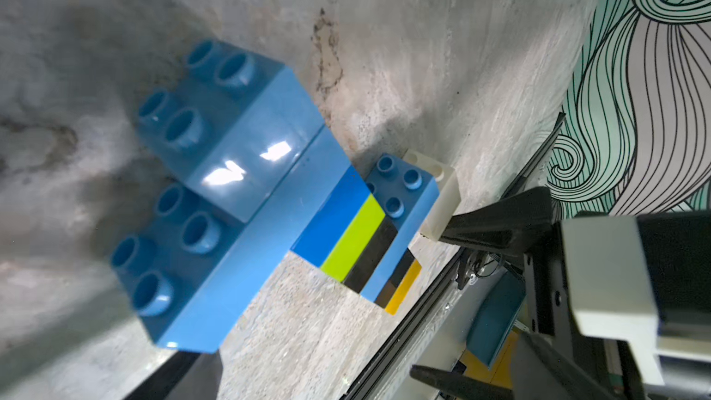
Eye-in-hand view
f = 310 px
<question>In the tool frame, what is the left/right and up/down move toward the square blue brick located at (195, 266) in millimetres?</question>
<answer>41 mm to the left; 35 mm up</answer>
